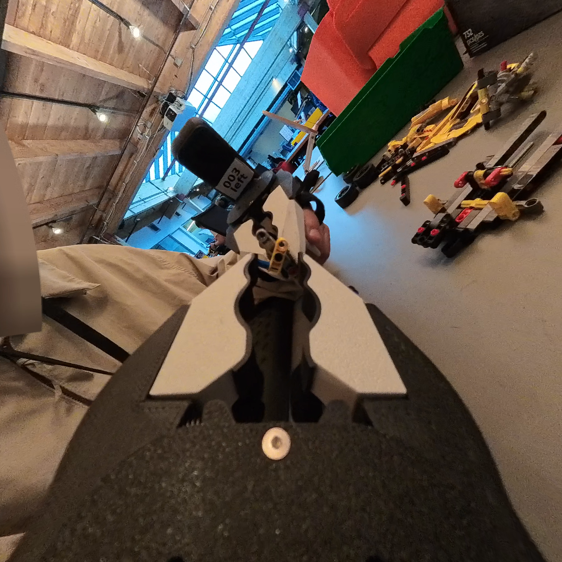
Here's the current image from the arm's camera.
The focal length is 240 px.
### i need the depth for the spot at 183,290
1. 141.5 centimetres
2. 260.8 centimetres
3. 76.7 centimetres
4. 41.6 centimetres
4.

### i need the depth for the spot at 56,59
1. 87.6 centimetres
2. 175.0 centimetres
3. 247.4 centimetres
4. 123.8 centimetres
3.

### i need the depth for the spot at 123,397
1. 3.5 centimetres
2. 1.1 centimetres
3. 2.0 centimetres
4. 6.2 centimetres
4.

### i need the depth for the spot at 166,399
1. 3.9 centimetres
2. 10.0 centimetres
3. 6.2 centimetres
3.

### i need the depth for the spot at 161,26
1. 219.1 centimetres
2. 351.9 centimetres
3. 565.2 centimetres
2.

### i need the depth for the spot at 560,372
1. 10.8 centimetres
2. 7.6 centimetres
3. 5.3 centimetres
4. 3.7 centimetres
1.

